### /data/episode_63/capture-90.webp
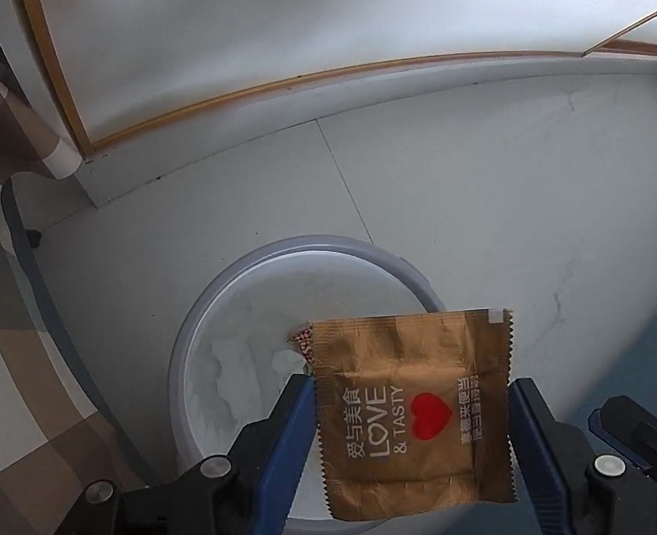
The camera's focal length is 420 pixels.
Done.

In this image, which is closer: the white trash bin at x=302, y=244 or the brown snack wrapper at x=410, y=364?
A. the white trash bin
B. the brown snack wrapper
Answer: B. the brown snack wrapper
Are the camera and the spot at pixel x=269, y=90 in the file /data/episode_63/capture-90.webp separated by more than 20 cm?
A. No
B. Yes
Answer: B. Yes
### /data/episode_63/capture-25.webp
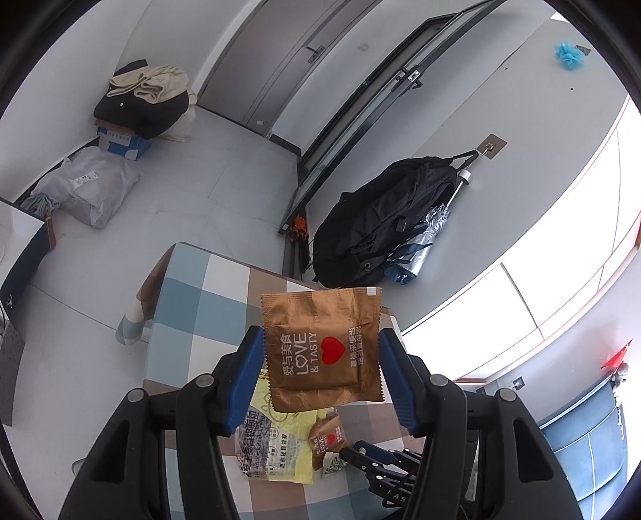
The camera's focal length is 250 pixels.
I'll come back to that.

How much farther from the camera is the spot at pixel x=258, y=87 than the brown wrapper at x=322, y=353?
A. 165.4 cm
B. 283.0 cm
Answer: A. 165.4 cm
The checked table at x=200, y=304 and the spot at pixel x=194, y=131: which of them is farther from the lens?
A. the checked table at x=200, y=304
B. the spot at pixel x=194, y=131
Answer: B. the spot at pixel x=194, y=131
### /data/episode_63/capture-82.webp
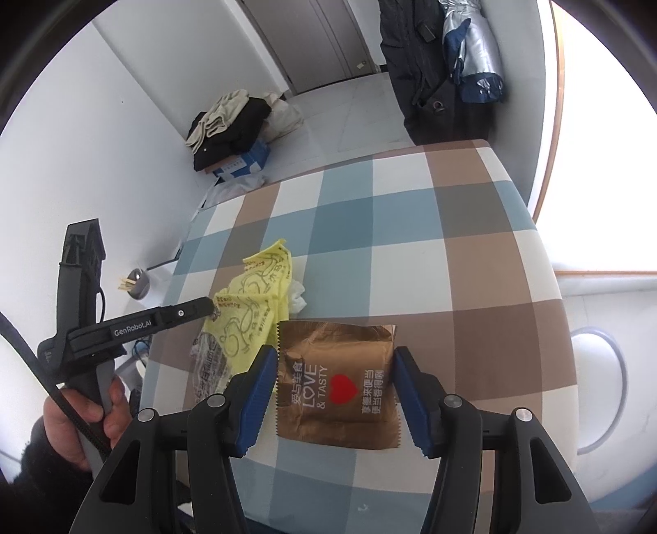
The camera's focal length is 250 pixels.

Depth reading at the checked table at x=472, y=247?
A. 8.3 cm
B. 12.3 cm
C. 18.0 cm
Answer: C. 18.0 cm
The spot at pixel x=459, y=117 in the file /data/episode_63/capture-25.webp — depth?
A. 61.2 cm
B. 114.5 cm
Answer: A. 61.2 cm
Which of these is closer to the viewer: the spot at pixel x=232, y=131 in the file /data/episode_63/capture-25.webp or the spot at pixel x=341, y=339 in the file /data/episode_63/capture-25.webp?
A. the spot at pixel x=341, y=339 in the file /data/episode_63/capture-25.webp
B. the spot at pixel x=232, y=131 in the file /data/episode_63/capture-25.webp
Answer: A. the spot at pixel x=341, y=339 in the file /data/episode_63/capture-25.webp
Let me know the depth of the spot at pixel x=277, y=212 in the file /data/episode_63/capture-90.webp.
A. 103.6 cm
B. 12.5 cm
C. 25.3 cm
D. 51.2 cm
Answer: D. 51.2 cm
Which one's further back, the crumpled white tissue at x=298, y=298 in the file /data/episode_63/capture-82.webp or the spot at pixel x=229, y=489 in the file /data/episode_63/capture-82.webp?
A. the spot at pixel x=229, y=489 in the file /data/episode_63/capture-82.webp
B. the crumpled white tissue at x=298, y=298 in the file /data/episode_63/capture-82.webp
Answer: B. the crumpled white tissue at x=298, y=298 in the file /data/episode_63/capture-82.webp
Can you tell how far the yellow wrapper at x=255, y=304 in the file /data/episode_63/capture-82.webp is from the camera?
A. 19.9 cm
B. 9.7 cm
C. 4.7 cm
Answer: A. 19.9 cm
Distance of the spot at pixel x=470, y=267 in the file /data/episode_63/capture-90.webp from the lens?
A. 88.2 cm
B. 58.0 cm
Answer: B. 58.0 cm
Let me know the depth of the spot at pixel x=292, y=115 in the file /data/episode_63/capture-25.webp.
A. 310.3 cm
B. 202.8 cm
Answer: B. 202.8 cm
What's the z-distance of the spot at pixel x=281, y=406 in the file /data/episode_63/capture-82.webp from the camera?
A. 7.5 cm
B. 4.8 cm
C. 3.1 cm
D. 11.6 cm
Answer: D. 11.6 cm
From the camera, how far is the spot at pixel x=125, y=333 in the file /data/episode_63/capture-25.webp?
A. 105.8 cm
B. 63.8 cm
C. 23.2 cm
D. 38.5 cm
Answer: D. 38.5 cm
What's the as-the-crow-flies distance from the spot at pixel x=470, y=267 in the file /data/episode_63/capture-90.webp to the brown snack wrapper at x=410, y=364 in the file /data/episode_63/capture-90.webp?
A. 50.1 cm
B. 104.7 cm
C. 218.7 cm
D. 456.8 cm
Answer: A. 50.1 cm
